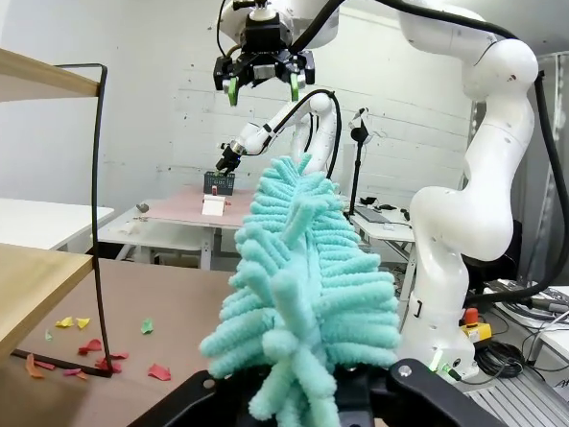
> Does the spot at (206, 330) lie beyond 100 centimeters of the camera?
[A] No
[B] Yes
A
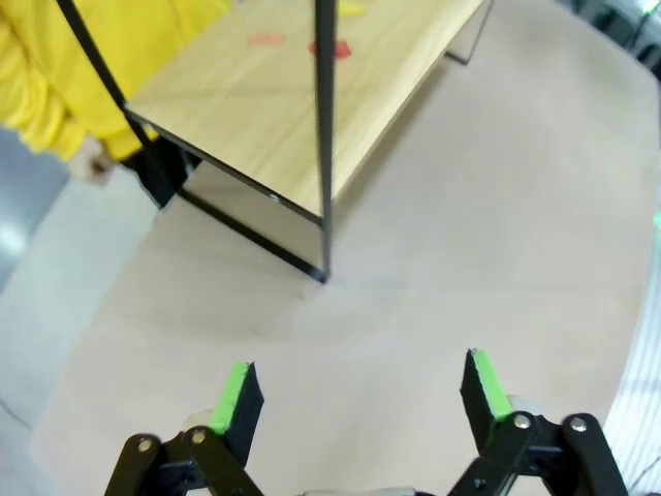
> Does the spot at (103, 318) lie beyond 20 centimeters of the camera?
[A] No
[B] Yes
B
